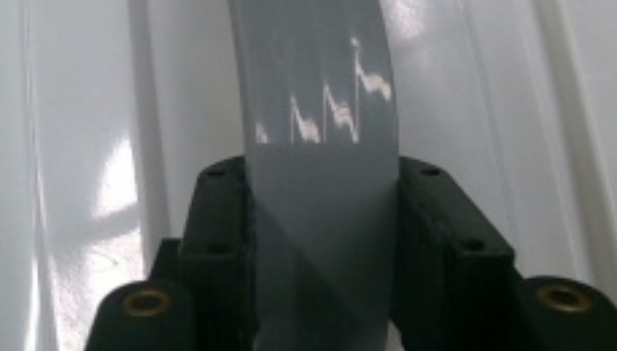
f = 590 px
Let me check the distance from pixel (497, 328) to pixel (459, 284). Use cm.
1

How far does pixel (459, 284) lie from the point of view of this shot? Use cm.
8

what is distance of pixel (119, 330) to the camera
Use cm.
6

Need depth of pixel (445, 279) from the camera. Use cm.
8

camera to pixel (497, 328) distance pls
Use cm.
8

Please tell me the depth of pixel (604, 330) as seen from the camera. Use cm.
7

